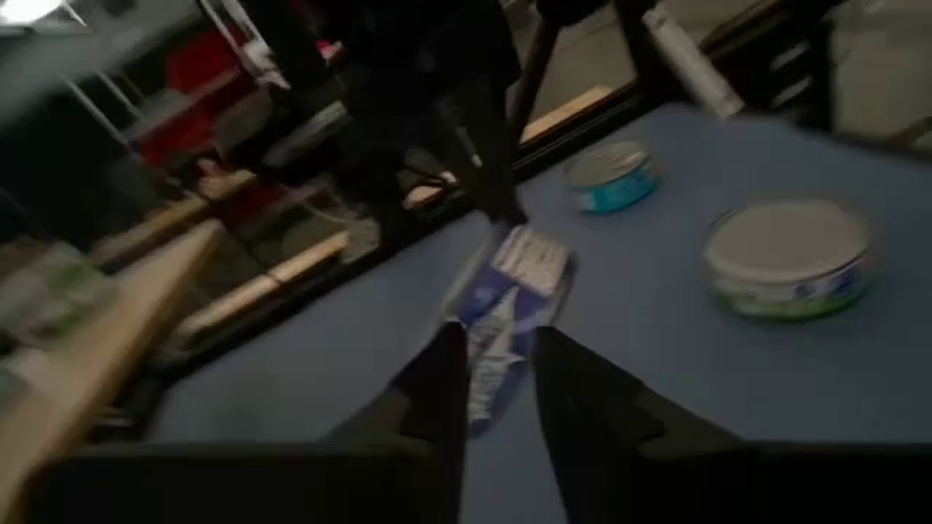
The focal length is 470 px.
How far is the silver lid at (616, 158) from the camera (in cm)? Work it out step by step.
Actual span ≈ 7.7 cm
Edges: (566, 177), (646, 148)
Apparent span = √((646 - 566)² + (177 - 148)²) = 85 px
Distance = focal length × actual span / apparent span = 470 × 7.7 / 85 = 42.6 cm
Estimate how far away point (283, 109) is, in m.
0.200
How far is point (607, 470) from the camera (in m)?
0.068
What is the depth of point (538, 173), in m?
0.585
